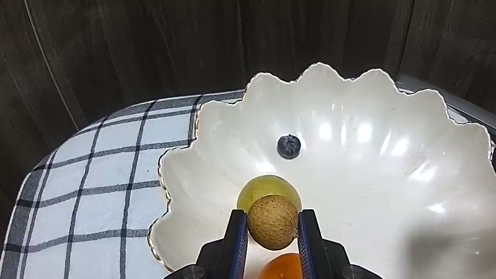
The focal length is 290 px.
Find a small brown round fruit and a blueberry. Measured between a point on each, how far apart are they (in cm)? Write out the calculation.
Small brown round fruit: pixel (271, 216), depth ≈ 11.3 cm
Blueberry: pixel (289, 144), depth ≈ 27.7 cm
Gap across the image ≈ 3.4 cm
Depth gap = 27.7 - 11.3 = 16.4 cm
Total distance = sqrt(gap across the image^2 + depth gap^2) = sqrt(3.4^2 + 16.4^2) = 16.7 cm
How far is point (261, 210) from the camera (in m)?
0.115
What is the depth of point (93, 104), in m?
0.432
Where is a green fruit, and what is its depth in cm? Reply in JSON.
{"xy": [260, 186], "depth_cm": 20.3}
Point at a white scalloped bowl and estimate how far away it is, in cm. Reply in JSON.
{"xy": [402, 184], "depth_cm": 25.8}
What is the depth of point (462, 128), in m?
0.233
